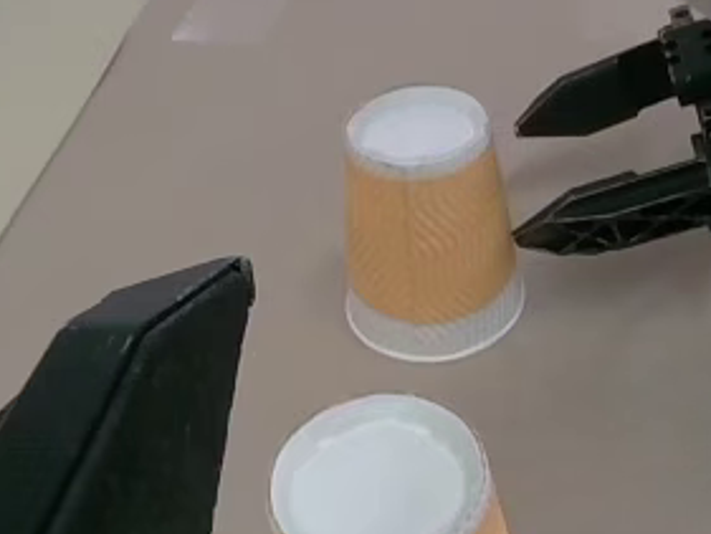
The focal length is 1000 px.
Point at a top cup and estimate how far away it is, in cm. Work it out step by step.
Pixel: (436, 289)
Endpoints: (435, 87), (435, 360)
Size in the image = 360 - 87 = 273 px
True size ~ 10.0 cm
Distance = focal length * true size / size in the image = 1000 * 10.0 / 273 = 36.6 cm
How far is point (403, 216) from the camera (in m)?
0.34
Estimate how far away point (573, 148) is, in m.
0.46
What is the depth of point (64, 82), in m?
0.54
